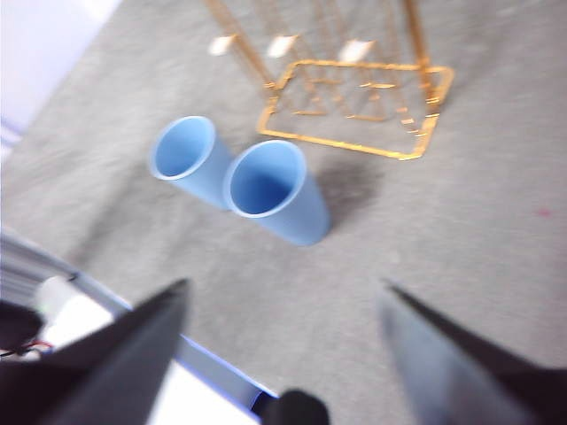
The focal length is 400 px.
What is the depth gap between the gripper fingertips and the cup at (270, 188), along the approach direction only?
Estimated 0.301 m.
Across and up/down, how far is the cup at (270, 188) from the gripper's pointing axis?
Shift 0.021 m left and 0.062 m down.
